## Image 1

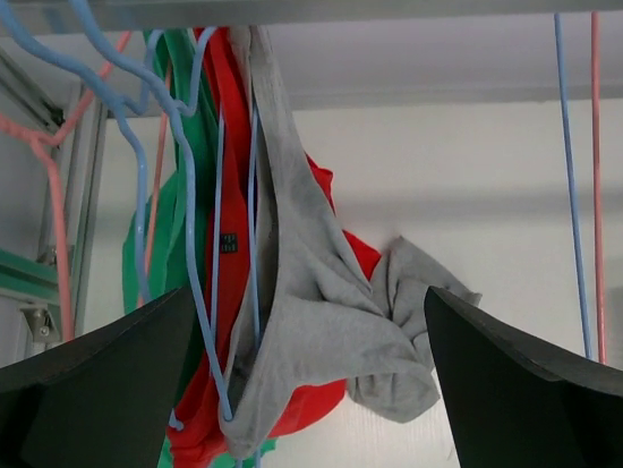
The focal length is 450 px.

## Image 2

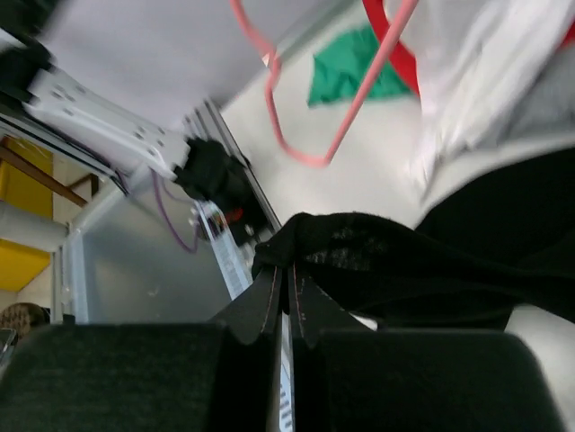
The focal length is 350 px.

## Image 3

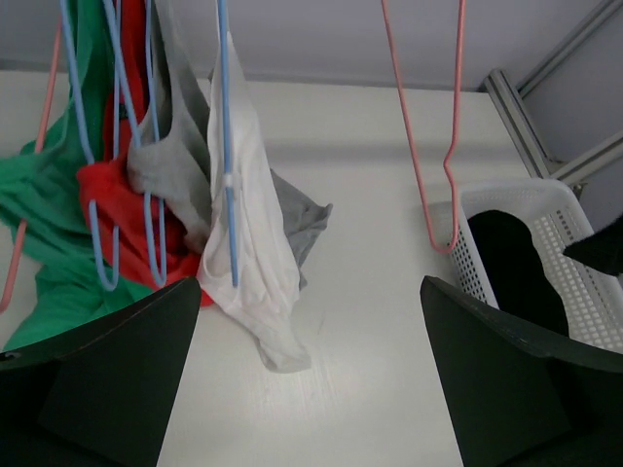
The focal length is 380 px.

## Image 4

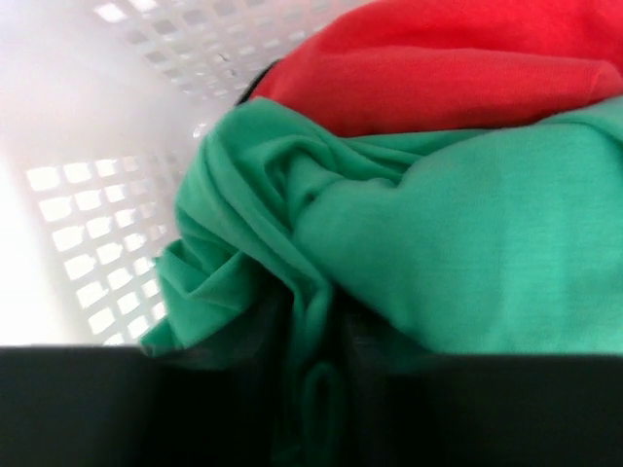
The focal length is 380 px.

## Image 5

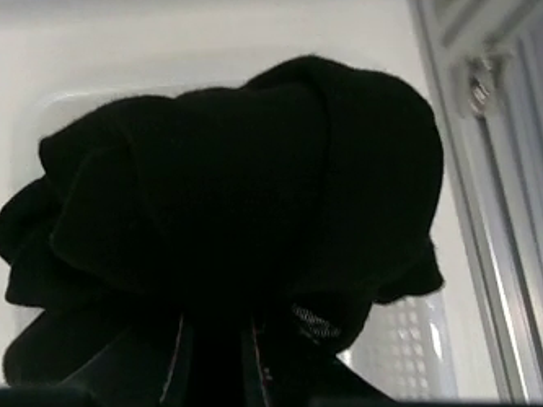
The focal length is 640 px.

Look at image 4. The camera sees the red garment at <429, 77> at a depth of 11.2cm.
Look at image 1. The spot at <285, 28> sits 55.2cm from the camera.
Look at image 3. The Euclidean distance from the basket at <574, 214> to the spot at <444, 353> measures 69.0cm.
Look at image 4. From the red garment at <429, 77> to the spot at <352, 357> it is 8.5cm.
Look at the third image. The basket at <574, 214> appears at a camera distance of 66.9cm.
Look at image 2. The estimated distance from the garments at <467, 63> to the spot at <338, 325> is 46.7cm.
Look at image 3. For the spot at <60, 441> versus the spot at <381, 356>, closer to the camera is the spot at <60, 441>.
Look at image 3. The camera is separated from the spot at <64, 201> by 25.9cm.
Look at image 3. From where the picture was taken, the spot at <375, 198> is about 68.9cm away.
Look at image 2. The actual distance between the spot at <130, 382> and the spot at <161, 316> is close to 65.2cm.
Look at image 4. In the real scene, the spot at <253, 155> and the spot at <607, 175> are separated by 9.3cm, point to point.
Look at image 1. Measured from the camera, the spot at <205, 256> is 33.0cm away.
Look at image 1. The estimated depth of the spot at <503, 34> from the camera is 57.7cm.
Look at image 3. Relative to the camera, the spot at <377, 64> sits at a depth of 78.9cm.
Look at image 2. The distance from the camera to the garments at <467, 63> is 43.2cm.
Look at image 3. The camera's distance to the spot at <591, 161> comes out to 71.1cm.
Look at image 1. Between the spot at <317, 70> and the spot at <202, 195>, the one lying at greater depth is the spot at <317, 70>.
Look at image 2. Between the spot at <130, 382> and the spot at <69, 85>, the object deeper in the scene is the spot at <69, 85>.
